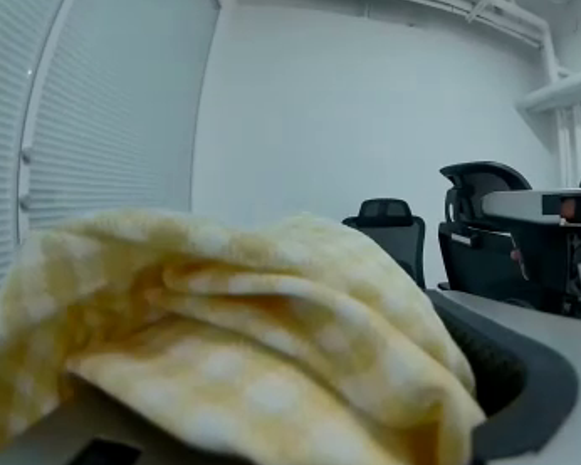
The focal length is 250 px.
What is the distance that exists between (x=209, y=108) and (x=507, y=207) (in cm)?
182.2

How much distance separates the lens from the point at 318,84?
5.596ft

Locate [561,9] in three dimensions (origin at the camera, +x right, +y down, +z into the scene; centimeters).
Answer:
(246.6, -214.9, 86.1)

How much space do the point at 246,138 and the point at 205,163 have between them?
31.8cm

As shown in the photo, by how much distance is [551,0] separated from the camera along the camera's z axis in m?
0.852

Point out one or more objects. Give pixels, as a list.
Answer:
- garment (230, 355)

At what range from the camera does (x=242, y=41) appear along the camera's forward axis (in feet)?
5.546

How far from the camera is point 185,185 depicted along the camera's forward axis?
1.535 metres

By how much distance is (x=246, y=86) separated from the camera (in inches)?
67.67

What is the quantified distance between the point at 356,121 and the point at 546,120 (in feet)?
7.183

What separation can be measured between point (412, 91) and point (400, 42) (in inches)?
18.91

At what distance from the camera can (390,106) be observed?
1691mm

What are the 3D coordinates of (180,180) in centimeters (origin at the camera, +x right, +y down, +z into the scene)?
(-62.1, -26.4, 146.5)

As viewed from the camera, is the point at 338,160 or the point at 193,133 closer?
the point at 193,133

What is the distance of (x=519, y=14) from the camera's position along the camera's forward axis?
1.013m

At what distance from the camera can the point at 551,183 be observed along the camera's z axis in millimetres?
1652

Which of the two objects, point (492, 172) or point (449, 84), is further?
point (449, 84)
